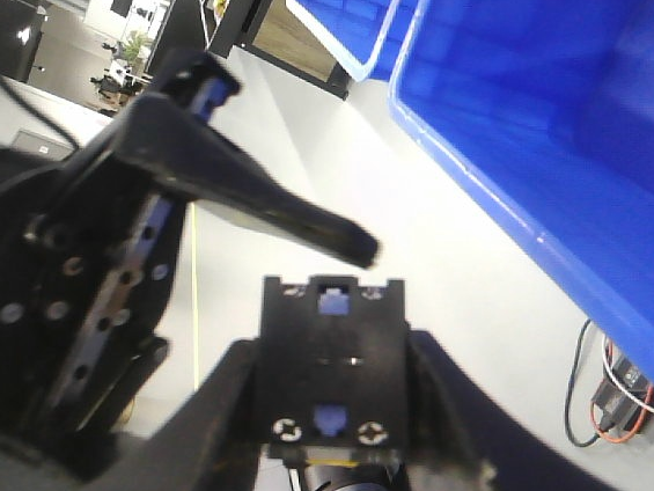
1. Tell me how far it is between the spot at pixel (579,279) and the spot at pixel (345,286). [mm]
144 mm
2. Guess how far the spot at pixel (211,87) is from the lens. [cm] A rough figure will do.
19 cm
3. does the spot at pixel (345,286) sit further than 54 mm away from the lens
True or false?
true
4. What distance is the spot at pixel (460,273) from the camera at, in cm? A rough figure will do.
169 cm
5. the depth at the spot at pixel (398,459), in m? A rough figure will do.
0.08 m
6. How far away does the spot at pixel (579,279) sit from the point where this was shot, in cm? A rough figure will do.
22 cm
